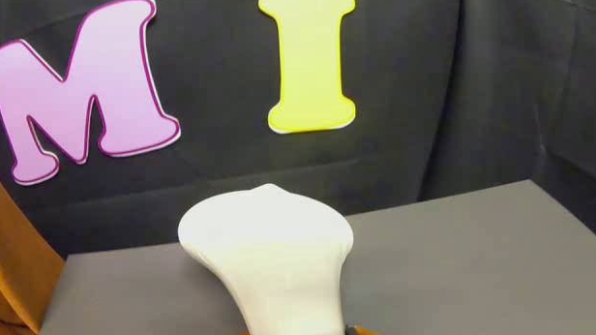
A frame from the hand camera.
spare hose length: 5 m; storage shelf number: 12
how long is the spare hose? 5 m
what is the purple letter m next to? the yellow letter i
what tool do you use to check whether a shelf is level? a spirit level
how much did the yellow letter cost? i can't tell its price from a photo.
Camera distance of the spot at (x=423, y=46)? Answer in millimeters. No need to be exact. Looking through the camera, the spot at (x=423, y=46) is about 561 mm away.
what depth is the grey table at (x=513, y=277) at
Answer in millimeters. No need to be exact. The depth of the grey table at (x=513, y=277) is 178 mm.
Looking at this photo, what's the depth of the spot at (x=519, y=328)? Answer in millimeters. No need to be exact. Along the camera's viewing axis, the spot at (x=519, y=328) is 141 mm out.
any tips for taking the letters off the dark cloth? hold each one by its edges and peel it away slowly so it doesn't bend or tear the cloth.
